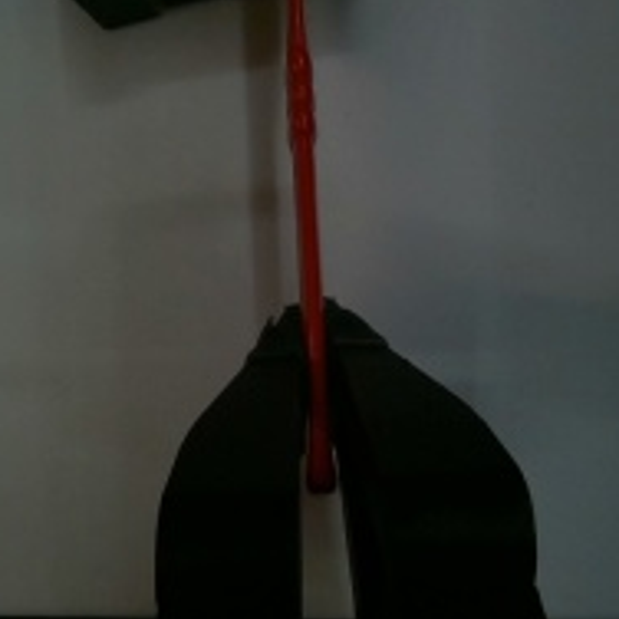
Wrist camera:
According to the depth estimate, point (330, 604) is 16.7cm from the camera.
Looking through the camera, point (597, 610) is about 16.3cm away.
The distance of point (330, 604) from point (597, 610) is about 8.2cm.
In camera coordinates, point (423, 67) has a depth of 15.9cm.
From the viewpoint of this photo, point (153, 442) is 17.0cm away.
